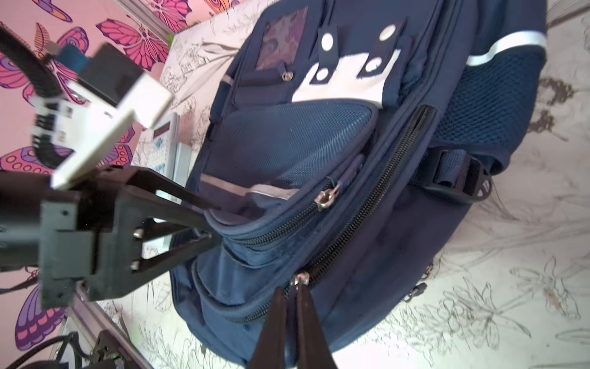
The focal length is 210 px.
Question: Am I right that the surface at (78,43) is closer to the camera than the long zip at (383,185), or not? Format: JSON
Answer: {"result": false}

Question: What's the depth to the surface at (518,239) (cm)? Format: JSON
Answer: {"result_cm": 17.2}

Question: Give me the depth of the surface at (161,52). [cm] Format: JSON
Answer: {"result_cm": 67.8}

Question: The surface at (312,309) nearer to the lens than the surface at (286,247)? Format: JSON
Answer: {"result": true}

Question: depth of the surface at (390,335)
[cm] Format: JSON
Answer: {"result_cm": 19.8}

